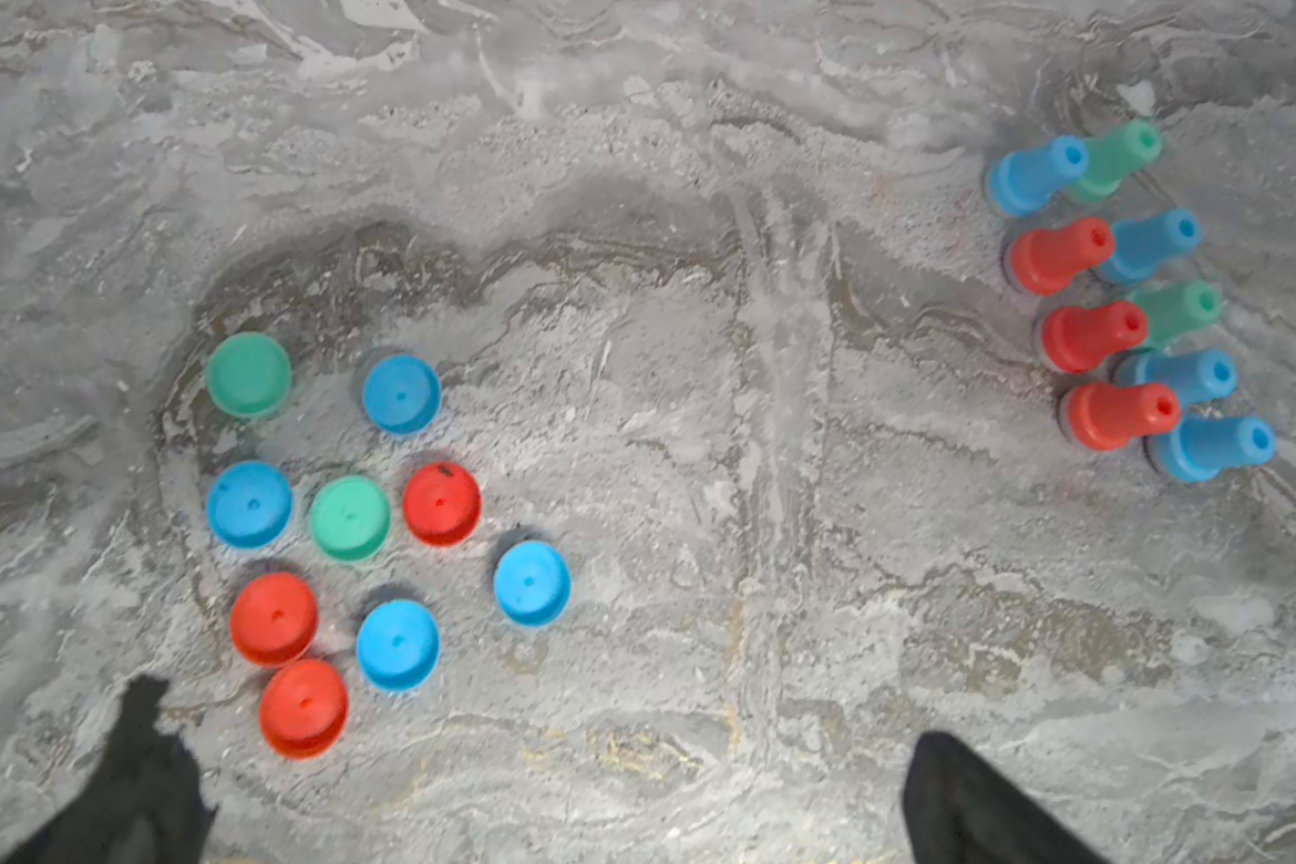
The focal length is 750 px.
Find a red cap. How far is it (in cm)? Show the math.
Location: (305, 710)
Edge pixels: (261, 725), (348, 694)
Span in the image = sqrt((348 - 261)^2 + (725 - 694)^2) = 92 px
Real span ≈ 2.7 cm
Distance from the camera = focal length * real span / span in the image = 750 * 2.7 / 92 = 22.0 cm
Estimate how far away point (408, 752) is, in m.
0.24
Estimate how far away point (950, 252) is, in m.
0.32
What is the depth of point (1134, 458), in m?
0.31
